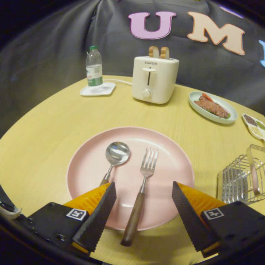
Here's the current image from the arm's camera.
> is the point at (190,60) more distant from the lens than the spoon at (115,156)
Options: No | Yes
Yes
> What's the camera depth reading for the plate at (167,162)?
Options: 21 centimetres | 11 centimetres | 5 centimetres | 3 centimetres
21 centimetres
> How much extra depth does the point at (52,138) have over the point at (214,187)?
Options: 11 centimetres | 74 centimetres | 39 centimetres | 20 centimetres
11 centimetres
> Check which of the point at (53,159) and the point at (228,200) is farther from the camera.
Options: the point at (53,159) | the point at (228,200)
the point at (53,159)
